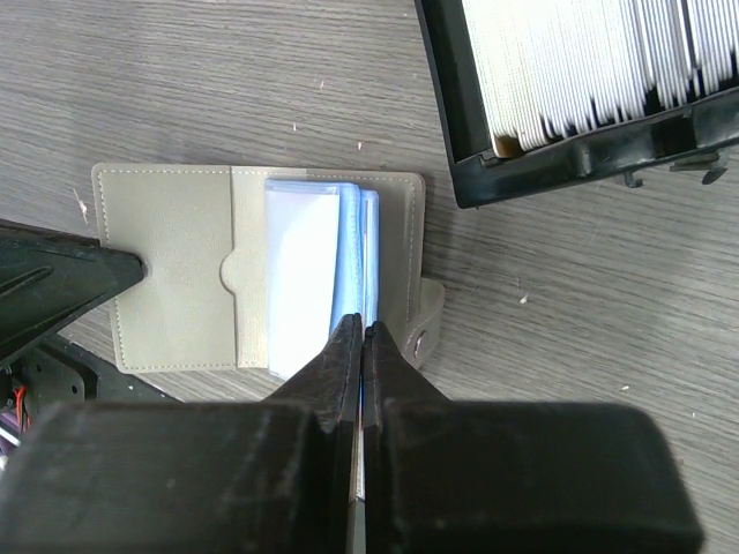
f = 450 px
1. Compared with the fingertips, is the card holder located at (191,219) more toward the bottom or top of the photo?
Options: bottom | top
top
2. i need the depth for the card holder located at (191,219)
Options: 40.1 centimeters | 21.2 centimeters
21.2 centimeters
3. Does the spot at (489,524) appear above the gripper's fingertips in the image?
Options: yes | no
no
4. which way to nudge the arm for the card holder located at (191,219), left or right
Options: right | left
left
